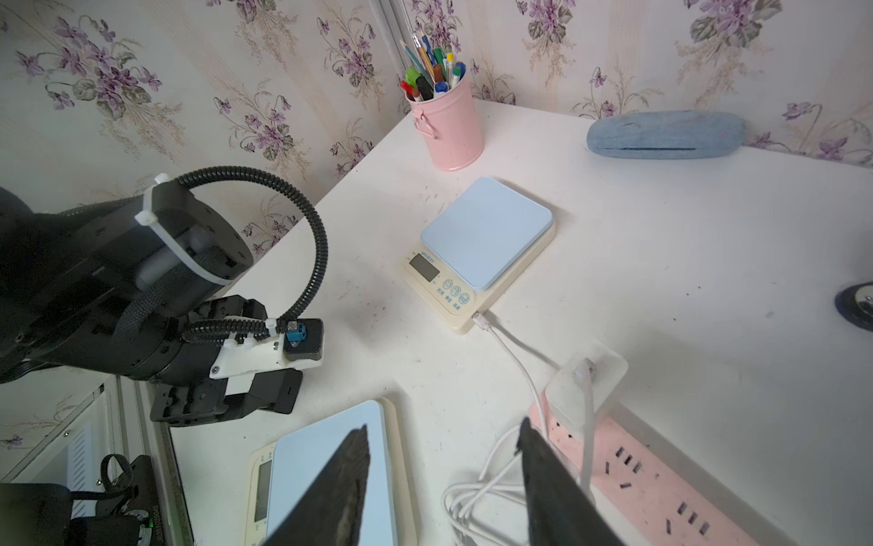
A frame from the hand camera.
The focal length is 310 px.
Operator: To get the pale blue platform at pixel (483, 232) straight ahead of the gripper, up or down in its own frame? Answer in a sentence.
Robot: In the end effector's frame, the vertical direction toward the pale blue platform at pixel (483, 232) is down.
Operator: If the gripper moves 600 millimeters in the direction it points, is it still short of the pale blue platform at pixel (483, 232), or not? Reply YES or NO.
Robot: NO
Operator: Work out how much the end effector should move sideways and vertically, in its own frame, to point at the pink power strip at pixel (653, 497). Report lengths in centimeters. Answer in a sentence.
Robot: To line the gripper up with the pink power strip at pixel (653, 497) in its own frame, it should move 14.4 centimeters to the right and 13.4 centimeters down.
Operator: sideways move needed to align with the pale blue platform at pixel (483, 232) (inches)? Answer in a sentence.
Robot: For the fingers to line up with the pale blue platform at pixel (483, 232), the hand should shift 2.0 inches to the right.
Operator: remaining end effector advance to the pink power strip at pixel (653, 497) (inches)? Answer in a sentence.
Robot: The axial distance from the jaws to the pink power strip at pixel (653, 497) is 2.4 inches.
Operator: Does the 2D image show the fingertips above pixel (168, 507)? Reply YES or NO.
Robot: YES.
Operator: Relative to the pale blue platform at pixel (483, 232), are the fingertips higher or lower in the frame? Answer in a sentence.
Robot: The fingertips are lower in the frame.
